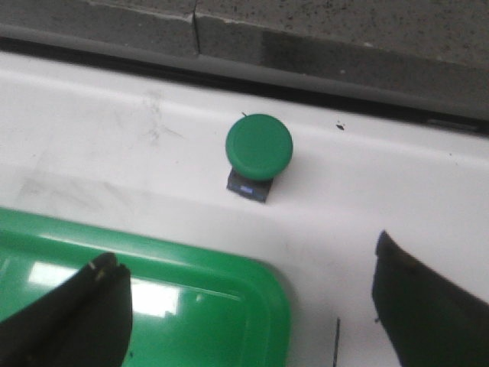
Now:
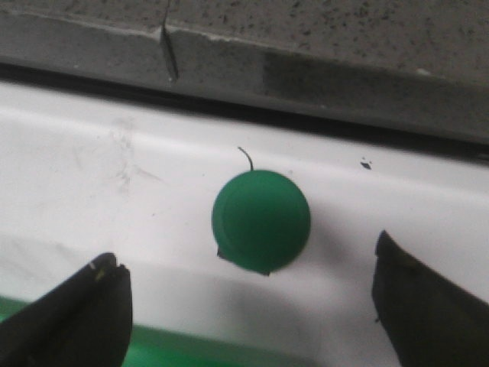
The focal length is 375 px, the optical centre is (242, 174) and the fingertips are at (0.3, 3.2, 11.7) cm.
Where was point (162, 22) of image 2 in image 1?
[193, 10]
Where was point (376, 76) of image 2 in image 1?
[337, 48]
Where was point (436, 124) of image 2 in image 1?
[383, 86]
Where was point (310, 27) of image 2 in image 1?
[293, 14]
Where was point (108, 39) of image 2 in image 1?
[155, 22]
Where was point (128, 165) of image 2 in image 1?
[158, 125]
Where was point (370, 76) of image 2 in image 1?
[334, 48]
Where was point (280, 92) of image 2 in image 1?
[273, 62]
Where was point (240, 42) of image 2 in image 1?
[245, 24]
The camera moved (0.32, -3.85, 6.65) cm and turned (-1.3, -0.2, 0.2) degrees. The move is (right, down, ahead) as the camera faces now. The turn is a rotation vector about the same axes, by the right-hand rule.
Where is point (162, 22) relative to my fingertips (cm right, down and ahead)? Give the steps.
In image 1: (193, 10)
Lens distortion: small
Corrected for the turn = (193, 10) rotated by (1.3, 0.2, -0.2) degrees = (193, 0)
Parallax in x = 193 - 162 = 31 px
Pixels from centre = 193 - 242 = -49 px
Depth = (focal length · move right - pixels from centre · move ahead) / parallax = (375 · 0.32 - (-49) · 6.65) / 31 = (120 - (-325.85)) / 31 = 445.85 / 31 = 14.4 cm
Right of the camera = (x - centre x) · depth / focal length = (162 - 242) · 14.4 / 375 = -3.1 cm
Down from the camera = (y - centre y) · depth / focal length = (22 - 174) · 14.4 / 375 = -5.8 cm
From the fingertips = (right, down, depth) - fingertips = (-3.1, -5.8, 14.4) - (0.3, 3.2, 11.7) = (-3.4, -9.0, 2.7) cm
Would the fingertips close on that exact spot? no
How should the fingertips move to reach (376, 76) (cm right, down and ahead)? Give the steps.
In image 1: (337, 48)
Lens distortion: small
Corrected for the turn = (337, 48) rotated by (1.3, 0.2, -0.2) degrees = (339, 38)
Parallax in y = 38 - 76 = -38 px
Pixels from centre = 38 - 174 = -136 px
Depth = (focal length · move down - pixels from centre · move ahead) / parallax = (375 · (-3.85) - (-136) · 6.65) / (-38) = (-1443.75 - (-904.4)) / (-38) = -539.35 / (-38) = 14.2 cm
Right of the camera = (x - centre x) · depth / focal length = (376 - 242) · 14.2 / 375 = 5.1 cm
Down from the camera = (y - centre y) · depth / focal length = (76 - 174) · 14.2 / 375 = -3.7 cm
From the fingertips = (right, down, depth) - fingertips = (5.1, -3.7, 14.2) - (0.3, 3.2, 11.7) = (4.8, -6.9, 2.5) cm
Would the fingertips close on that exact spot? no
